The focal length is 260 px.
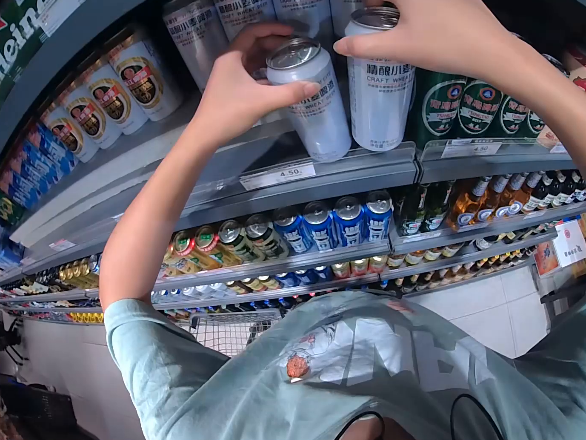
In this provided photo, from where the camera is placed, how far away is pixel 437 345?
240 mm

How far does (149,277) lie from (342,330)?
9.74 inches

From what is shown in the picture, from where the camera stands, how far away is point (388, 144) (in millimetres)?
276

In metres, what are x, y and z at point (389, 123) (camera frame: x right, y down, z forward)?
(0.104, -0.109, 0.263)

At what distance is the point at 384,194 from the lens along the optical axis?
51.8 centimetres

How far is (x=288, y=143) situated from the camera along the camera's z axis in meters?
0.412

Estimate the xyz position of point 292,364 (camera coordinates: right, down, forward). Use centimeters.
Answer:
(-0.5, 15.3, 24.9)

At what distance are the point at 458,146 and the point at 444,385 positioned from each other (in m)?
0.300

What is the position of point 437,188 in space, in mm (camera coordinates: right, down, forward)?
(287, -69, 467)

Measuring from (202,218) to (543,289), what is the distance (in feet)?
6.081

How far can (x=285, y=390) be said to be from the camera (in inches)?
8.46

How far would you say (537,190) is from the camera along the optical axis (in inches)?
18.48

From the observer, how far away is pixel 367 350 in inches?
10.15

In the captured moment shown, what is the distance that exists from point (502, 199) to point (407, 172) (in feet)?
1.312

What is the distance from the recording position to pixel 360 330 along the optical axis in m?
0.301

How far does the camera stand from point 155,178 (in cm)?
22.9

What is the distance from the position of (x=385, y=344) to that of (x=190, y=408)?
0.724ft

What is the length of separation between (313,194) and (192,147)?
19.3cm
